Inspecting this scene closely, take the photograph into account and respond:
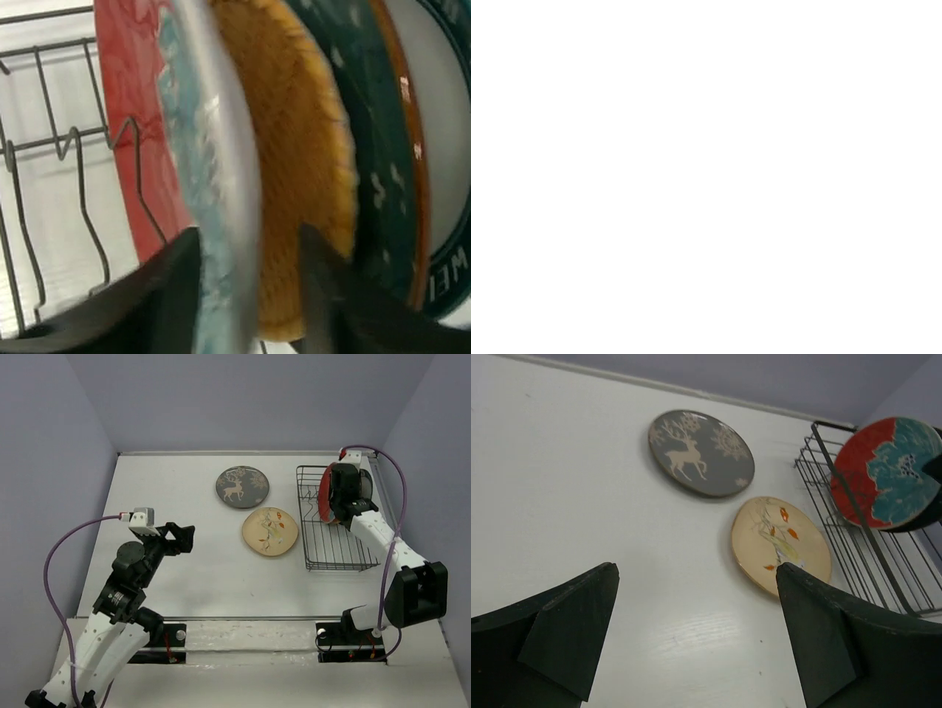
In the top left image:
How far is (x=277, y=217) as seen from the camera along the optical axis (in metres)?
0.22

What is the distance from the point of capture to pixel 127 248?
322 millimetres

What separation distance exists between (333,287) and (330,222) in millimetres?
93

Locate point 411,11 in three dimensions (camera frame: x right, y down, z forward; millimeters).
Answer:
(70, -66, 193)

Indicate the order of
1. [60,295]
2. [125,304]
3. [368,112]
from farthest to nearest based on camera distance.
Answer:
1. [60,295]
2. [368,112]
3. [125,304]

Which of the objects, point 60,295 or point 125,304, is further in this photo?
point 60,295

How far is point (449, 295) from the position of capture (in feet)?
0.64

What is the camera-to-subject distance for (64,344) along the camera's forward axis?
0.07 meters

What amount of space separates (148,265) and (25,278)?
22.9 cm

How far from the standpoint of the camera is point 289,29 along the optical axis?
19.0 centimetres

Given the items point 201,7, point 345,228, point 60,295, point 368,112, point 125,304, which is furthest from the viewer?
point 60,295

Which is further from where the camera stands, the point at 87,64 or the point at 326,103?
the point at 87,64

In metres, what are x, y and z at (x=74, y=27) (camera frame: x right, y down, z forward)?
(-0.111, -0.103, 0.348)

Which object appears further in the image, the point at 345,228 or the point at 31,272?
the point at 31,272

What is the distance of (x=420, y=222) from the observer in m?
0.14

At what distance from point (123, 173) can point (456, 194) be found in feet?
0.63

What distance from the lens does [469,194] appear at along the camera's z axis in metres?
0.19

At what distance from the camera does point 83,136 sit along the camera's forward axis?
13.13 inches

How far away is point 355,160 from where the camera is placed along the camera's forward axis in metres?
0.18

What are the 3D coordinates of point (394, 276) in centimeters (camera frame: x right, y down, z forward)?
(5.3, 3.3, 16.3)

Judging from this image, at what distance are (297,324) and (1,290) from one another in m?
0.19

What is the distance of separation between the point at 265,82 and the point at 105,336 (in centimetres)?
15.8

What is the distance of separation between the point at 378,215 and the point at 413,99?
0.148 ft
